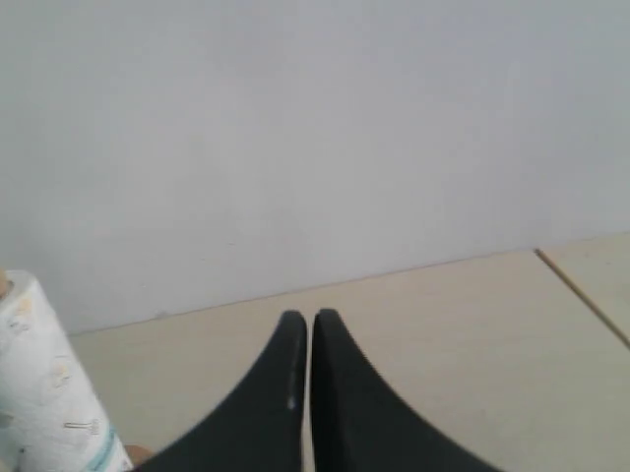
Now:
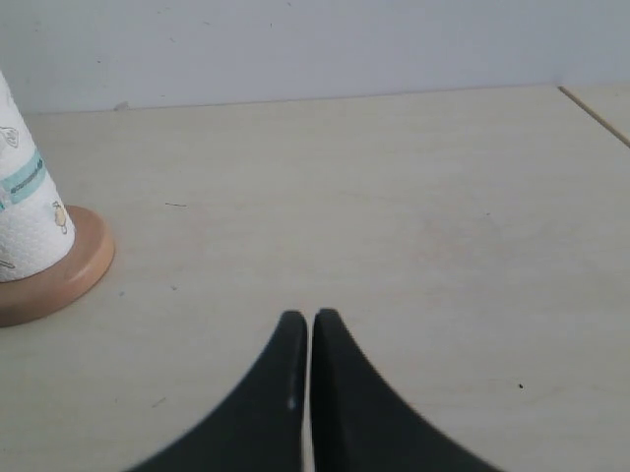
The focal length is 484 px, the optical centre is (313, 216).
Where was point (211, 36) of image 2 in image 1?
[235, 254]
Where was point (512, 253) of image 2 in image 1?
[513, 455]
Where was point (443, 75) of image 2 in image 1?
[433, 254]
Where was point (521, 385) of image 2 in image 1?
out of view
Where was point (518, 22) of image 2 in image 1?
[487, 209]
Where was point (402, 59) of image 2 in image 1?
[395, 248]
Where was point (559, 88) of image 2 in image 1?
[535, 251]
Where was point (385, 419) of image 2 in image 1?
on the gripper
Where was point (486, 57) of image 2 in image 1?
[467, 237]
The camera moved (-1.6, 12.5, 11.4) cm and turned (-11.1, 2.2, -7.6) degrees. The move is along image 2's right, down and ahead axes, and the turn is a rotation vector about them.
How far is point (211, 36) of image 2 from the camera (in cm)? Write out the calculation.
Match in image 1: (235, 254)
Lens distortion: small
With the camera's turn undone = (235, 254) rotated by (11.1, -2.2, 7.6) degrees = (217, 148)
Disparity in y = 148 - 36 = 112 px
Pixels from centre = 148 - 216 = -68 px
Depth = (focal length * move down - pixels from centre * move ahead) / disparity = (484 * 12.5 - (-68) * 11.4) / 112 = (6050 - (-775.2)) / 112 = 6825.2 / 112 = 60.9 cm
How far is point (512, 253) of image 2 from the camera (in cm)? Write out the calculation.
Match in image 1: (513, 455)
Lens distortion: small
With the camera's turn undone = (513, 455) rotated by (11.1, -2.2, 7.6) degrees = (453, 366)
Disparity in y = 366 - 253 = 113 px
Pixels from centre = 366 - 216 = 150 px
Depth = (focal length * move down - pixels from centre * move ahead) / disparity = (484 * 12.5 - 150 * 11.4) / 113 = (6050 - 1710) / 113 = 4340 / 113 = 38.4 cm
